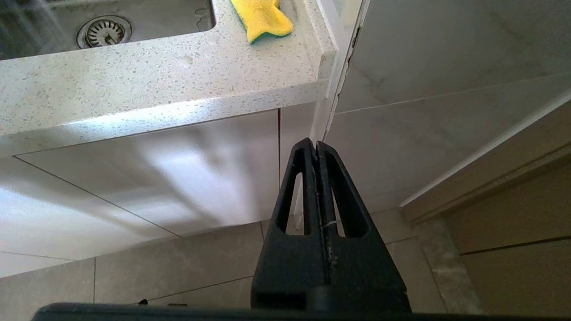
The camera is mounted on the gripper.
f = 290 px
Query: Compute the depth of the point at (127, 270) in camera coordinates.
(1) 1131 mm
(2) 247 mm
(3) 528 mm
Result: 1
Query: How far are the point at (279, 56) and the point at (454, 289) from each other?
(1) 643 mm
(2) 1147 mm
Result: 2
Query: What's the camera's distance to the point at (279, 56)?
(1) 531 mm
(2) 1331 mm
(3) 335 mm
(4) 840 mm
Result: 3
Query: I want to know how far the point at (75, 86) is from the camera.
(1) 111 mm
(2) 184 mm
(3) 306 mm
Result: 3
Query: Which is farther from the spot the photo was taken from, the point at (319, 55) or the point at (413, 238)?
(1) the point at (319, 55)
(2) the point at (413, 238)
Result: 2
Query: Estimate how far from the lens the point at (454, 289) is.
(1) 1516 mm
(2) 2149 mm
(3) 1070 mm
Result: 3
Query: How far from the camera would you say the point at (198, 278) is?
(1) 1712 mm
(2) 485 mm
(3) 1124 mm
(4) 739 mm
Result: 3
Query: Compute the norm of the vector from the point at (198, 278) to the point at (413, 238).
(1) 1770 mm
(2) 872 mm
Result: 2
